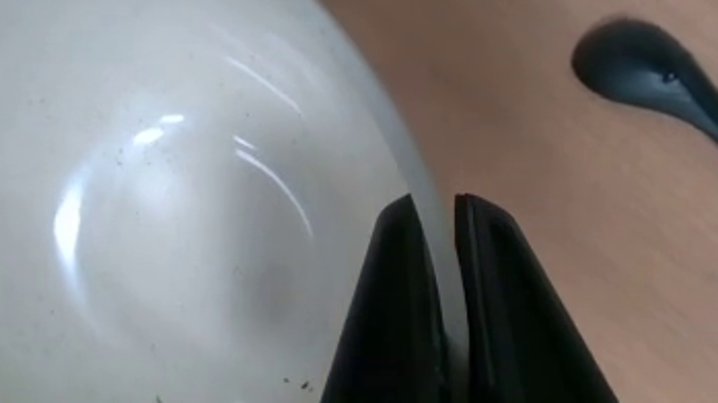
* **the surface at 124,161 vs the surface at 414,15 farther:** The surface at 414,15.
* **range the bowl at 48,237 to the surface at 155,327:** 3.4 cm.
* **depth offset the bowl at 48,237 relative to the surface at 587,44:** -13.5 cm.
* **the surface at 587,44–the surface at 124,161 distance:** 22.0 cm.
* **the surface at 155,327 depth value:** 17.2 cm.
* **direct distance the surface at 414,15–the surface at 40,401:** 23.5 cm.
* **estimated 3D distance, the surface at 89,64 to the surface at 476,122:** 19.1 cm.
